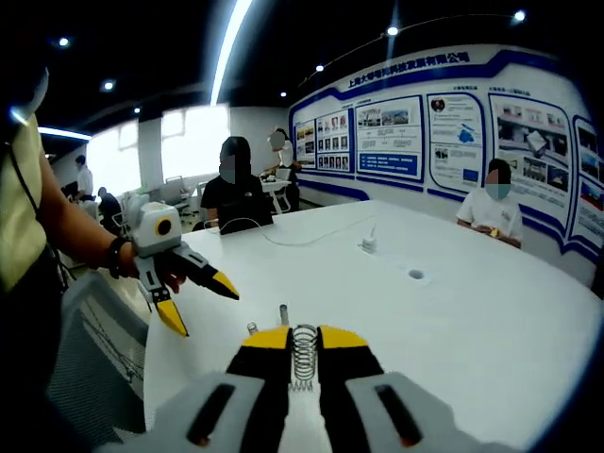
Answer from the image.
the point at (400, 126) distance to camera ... 200.1 cm
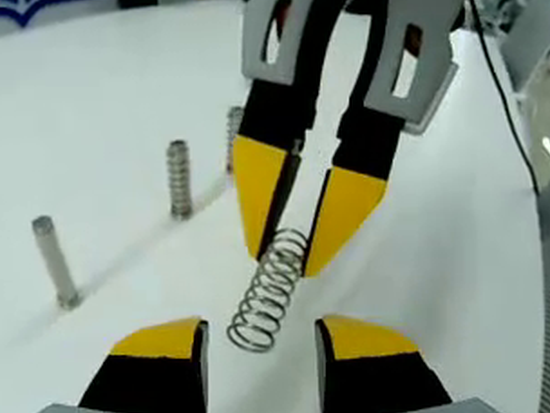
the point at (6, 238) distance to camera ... 22.9 cm
